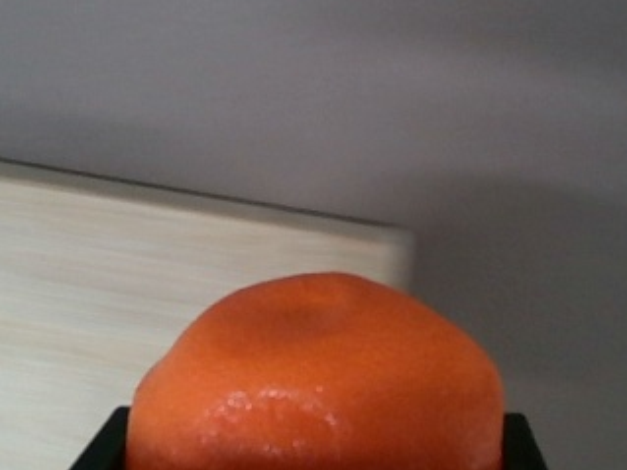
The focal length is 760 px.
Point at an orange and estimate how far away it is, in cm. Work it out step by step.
Pixel: (315, 435)
Endpoints: (126, 458), (500, 458)
Apparent size = 500 - 126 = 374 px
Physical size ≈ 6.5 cm
Distance = focal length × physical size / apparent size = 760 × 6.5 / 374 = 13.2 cm
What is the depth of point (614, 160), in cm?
26.0
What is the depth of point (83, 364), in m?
0.284
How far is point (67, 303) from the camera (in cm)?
27.5
